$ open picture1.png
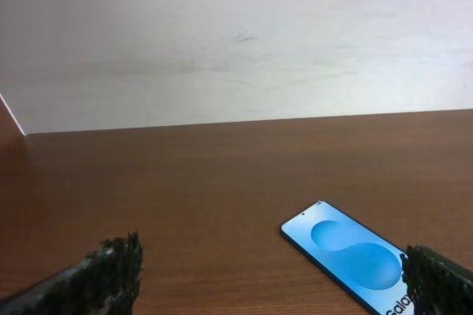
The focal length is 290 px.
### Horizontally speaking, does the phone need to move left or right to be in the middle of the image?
Left

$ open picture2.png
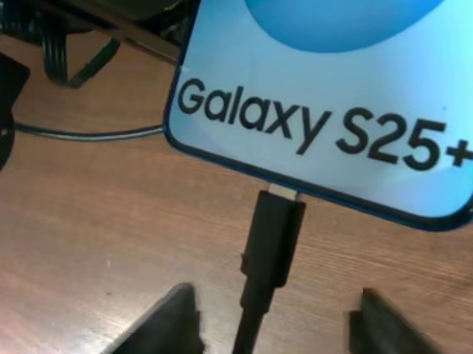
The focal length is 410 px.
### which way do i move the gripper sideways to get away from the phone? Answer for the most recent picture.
Left

